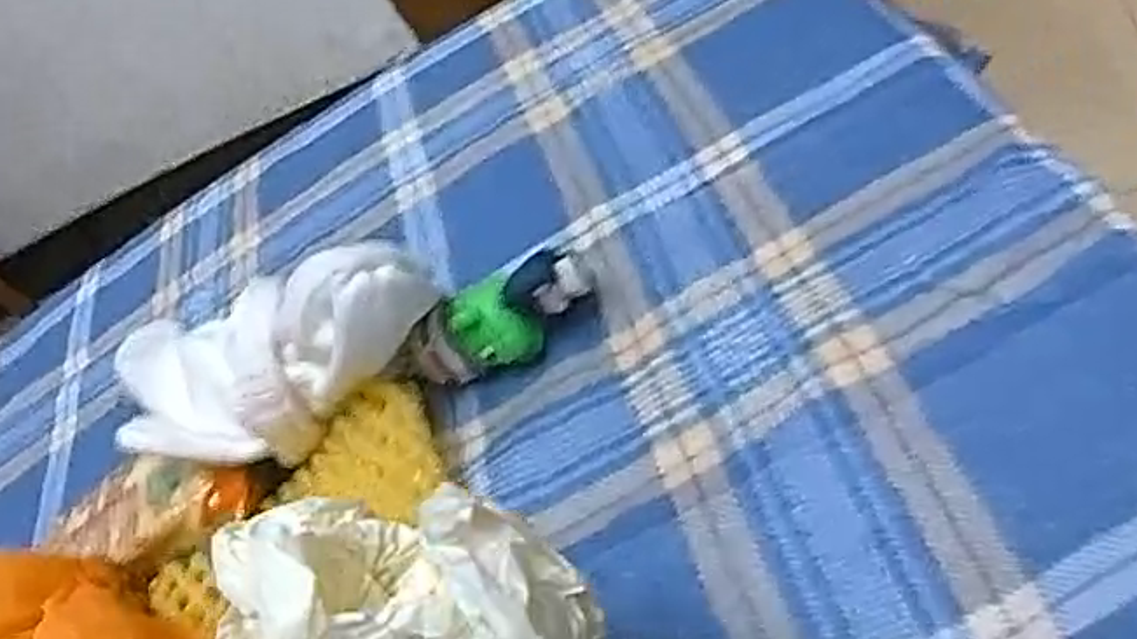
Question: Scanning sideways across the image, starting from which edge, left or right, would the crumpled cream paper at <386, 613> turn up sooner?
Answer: left

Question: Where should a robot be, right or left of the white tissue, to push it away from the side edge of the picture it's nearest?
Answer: left

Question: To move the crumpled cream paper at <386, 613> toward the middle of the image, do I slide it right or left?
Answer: right

